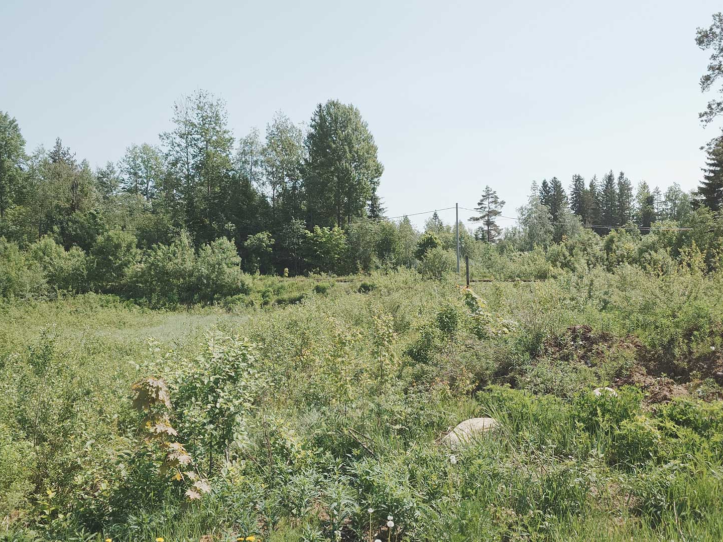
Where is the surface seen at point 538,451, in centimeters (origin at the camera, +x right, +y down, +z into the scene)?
(162, 165, 410)

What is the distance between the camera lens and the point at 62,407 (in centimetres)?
515

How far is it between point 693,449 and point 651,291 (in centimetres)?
521

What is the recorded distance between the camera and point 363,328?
8869mm

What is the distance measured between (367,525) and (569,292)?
834cm

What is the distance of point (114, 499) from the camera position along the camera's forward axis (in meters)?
3.86

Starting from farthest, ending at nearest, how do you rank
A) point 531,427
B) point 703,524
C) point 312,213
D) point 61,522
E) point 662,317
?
point 312,213 > point 662,317 > point 531,427 > point 61,522 > point 703,524

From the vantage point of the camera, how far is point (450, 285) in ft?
53.5

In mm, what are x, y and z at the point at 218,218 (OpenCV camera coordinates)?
(-12041, -4450, 39331)

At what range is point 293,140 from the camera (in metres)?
44.8

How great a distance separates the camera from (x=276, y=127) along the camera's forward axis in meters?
45.0

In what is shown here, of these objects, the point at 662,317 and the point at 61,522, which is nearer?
the point at 61,522

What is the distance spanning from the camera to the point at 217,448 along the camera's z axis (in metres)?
4.09

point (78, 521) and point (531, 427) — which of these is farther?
point (531, 427)

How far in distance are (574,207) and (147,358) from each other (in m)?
77.6

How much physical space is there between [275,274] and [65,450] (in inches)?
1231

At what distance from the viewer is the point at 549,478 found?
3593 mm

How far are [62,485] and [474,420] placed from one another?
13.5 feet

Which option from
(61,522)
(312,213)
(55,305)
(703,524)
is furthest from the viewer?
(312,213)

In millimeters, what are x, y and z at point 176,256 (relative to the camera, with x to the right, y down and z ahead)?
(-10924, -884, 27727)

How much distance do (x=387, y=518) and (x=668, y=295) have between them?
6.98 metres

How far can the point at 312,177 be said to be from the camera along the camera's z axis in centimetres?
3974

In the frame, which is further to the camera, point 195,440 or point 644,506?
point 195,440
